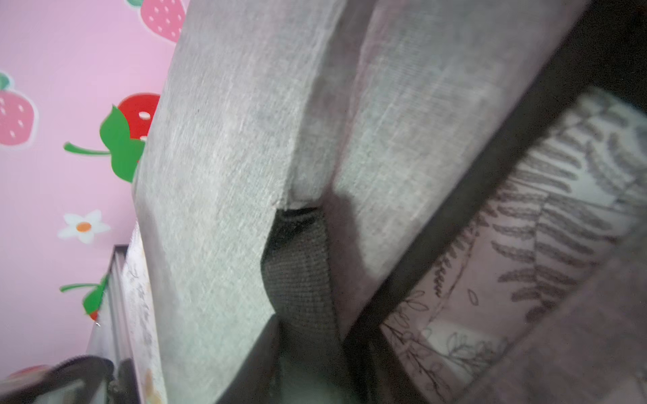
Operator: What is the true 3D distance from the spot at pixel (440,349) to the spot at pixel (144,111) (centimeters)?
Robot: ~47.2cm.
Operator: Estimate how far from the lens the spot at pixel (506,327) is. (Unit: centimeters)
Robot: ~6.5cm.
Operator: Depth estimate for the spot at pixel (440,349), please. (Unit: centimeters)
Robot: ~7.3cm.
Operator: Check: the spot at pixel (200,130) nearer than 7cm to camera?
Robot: No.
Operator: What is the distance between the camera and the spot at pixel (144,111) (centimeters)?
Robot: ~36.7cm.
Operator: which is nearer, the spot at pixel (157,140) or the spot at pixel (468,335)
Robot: The spot at pixel (468,335).
